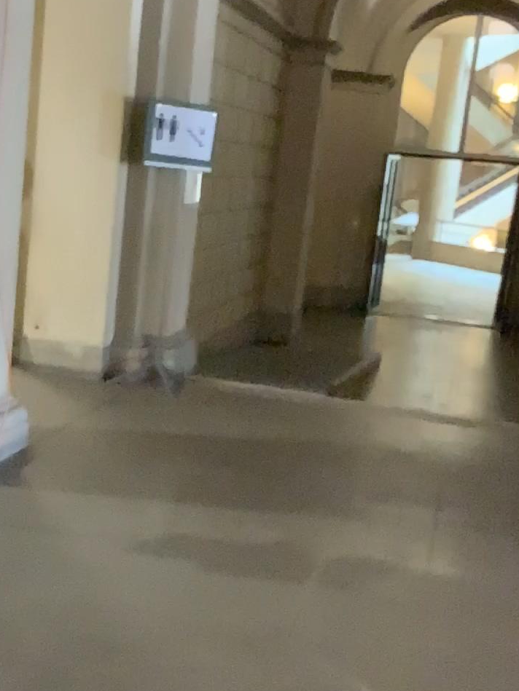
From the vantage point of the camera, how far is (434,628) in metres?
4.06

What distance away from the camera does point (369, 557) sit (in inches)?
185

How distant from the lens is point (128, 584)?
413 centimetres

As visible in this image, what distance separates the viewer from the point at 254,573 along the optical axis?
439 centimetres

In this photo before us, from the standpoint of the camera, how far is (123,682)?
11.0 feet

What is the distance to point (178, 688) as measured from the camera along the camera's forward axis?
133 inches
